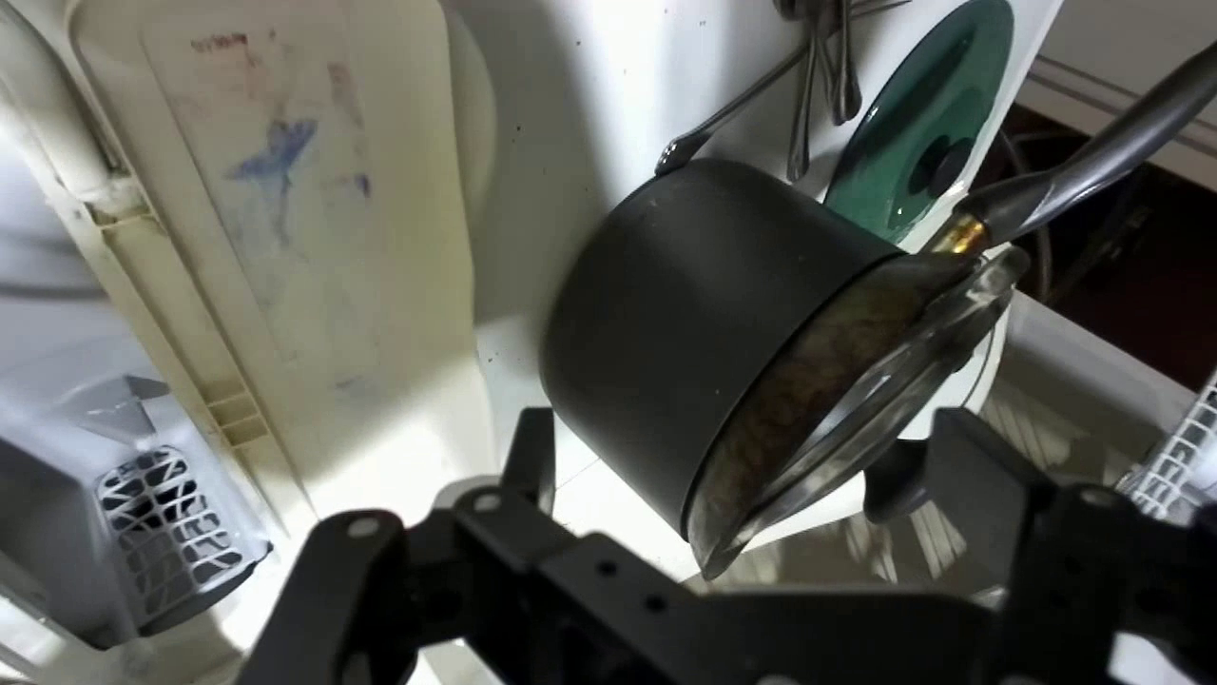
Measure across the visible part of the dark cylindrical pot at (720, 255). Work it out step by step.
Actual size ≈ 16.2 cm
Opposite edges: (592, 447), (788, 187)
Size in pixels = sqrt((788 - 592)^2 + (447 - 187)^2) = 326 px
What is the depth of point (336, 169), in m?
0.224
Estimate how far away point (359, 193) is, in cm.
23.6
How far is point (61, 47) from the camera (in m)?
0.161
